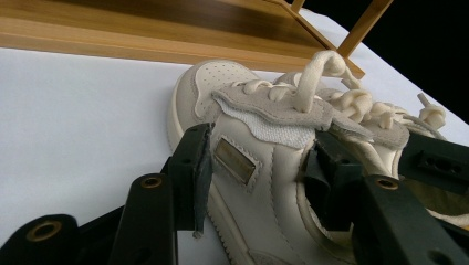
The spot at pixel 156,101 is 0.0 cm above the work surface.
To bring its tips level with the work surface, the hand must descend 3.7 cm.
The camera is 11.5 cm above the work surface.
